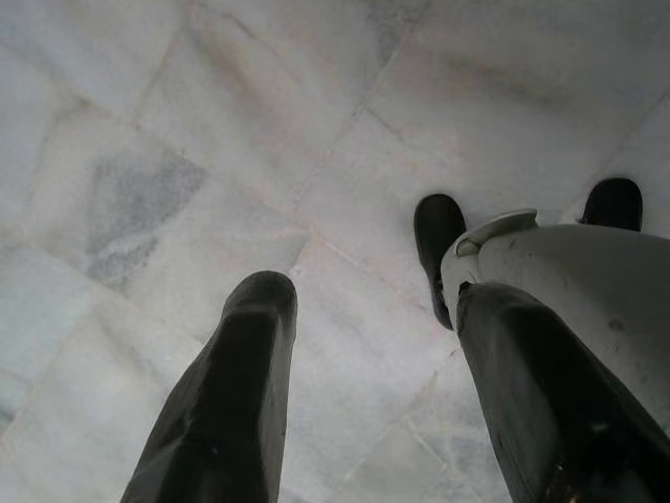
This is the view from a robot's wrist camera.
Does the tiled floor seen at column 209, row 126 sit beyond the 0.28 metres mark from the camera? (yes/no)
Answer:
Yes
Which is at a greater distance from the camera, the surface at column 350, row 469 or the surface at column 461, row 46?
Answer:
The surface at column 350, row 469
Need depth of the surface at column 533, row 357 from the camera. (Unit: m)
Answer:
0.070 metres
